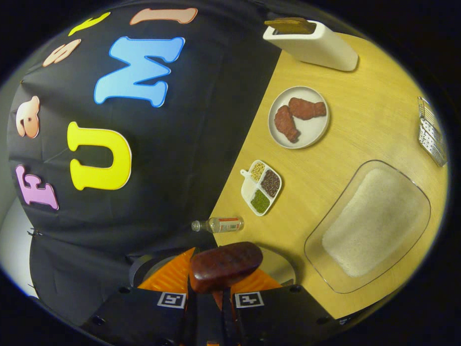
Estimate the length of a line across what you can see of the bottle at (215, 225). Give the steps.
True size ≈ 20.6 cm
Opposite edges: (190, 226), (243, 225)
Size in pixels = √((243 − 190)² + (226 − 225)²) = 53 px
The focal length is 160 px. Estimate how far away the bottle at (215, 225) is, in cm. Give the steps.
Distance from the camera = focal length × true size ÷ size in pixels = 160 × 20.6 ÷ 53 = 62.2 cm
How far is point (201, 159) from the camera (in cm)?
71.0
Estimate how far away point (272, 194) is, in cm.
45.9
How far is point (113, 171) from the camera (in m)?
0.63
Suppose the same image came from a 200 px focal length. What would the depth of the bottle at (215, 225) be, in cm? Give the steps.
Distance from the camera = focal length × true size ÷ size in pixels = 200 × 20.6 ÷ 53 = 77.7 cm
